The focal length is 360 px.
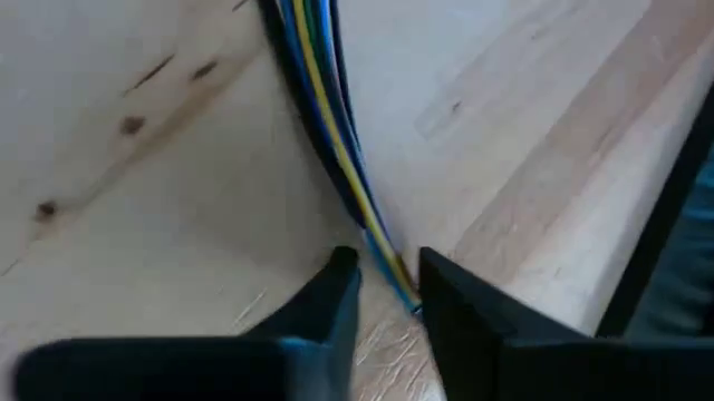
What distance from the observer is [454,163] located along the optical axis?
11.3 centimetres

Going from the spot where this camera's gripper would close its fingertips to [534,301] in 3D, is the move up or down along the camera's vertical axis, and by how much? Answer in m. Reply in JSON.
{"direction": "down", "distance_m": 0.019}

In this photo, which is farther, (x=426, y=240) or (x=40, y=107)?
(x=426, y=240)

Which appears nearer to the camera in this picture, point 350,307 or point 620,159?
point 350,307

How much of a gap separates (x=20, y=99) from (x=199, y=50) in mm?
38

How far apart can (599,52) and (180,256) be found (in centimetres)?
14.9

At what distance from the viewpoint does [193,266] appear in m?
0.092

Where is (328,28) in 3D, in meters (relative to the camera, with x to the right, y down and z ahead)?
(-0.007, -0.043, 0.090)

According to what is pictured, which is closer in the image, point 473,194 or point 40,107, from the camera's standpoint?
point 40,107

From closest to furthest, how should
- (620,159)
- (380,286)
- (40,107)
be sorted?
(40,107)
(380,286)
(620,159)

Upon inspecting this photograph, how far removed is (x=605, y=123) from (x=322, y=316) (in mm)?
128

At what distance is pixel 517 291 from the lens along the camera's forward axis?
129 mm

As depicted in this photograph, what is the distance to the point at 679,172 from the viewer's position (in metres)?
0.146

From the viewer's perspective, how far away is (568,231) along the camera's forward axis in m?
0.133

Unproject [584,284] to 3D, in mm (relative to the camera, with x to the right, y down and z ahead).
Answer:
(89, 33, 140)

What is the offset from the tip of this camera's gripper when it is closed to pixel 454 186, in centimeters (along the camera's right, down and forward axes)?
(2.0, -2.3, 0.5)

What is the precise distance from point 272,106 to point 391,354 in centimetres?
8.4

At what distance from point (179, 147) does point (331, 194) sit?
0.131 feet

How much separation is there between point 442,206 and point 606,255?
0.080m

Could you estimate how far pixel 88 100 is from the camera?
7.9cm

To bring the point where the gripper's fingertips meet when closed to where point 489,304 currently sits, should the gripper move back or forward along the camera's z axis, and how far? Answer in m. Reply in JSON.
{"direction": "back", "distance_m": 0.041}

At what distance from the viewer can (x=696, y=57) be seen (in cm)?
14.2

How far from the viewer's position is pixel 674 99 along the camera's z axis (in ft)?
0.463

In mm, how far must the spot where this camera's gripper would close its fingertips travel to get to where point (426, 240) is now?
14

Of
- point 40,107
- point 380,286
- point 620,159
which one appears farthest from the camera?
point 620,159

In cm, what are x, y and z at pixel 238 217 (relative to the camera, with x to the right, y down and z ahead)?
(-3.1, 0.4, 9.3)

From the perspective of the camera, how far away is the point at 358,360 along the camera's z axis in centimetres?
11.2
